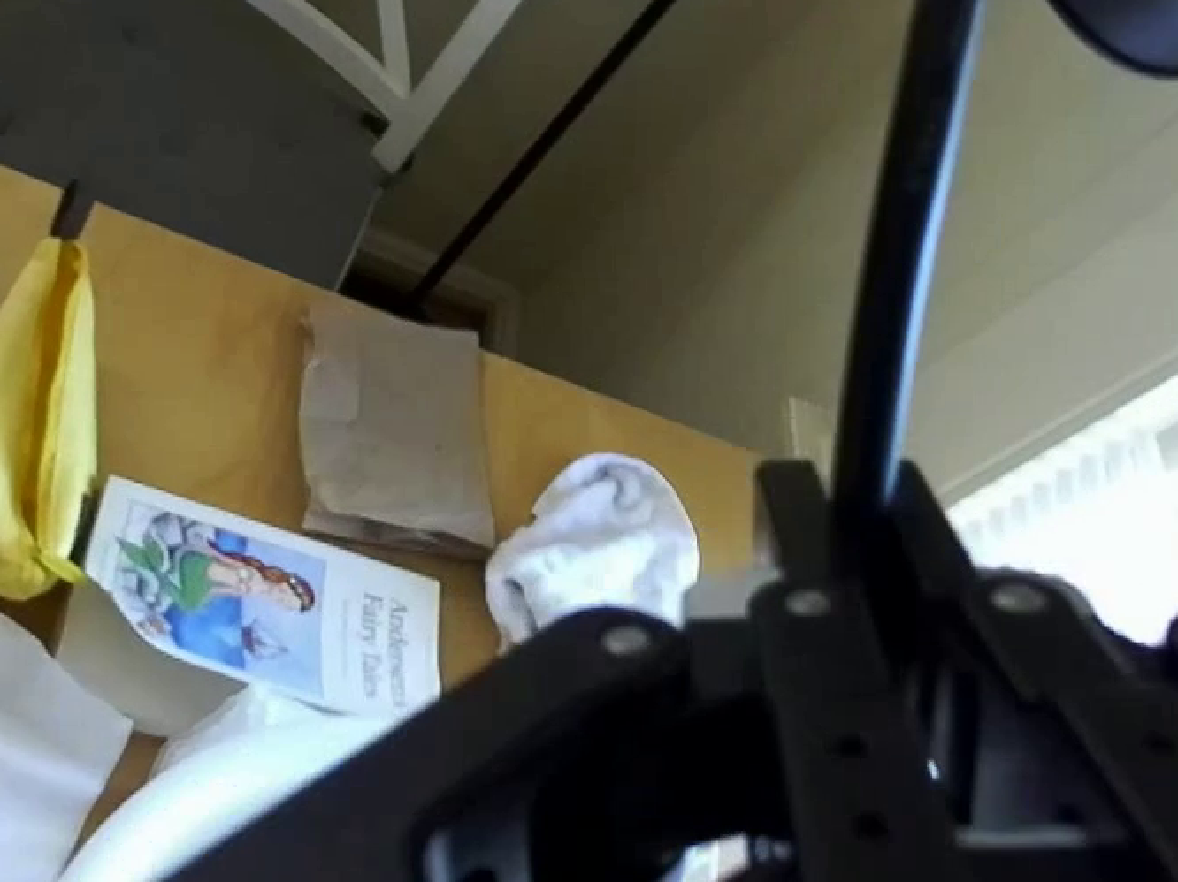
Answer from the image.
<question>How far does the yellow pouch lie from the point of view of this shot?</question>
<answer>630 millimetres</answer>
<question>real length of the booklet?</question>
<answer>201 millimetres</answer>
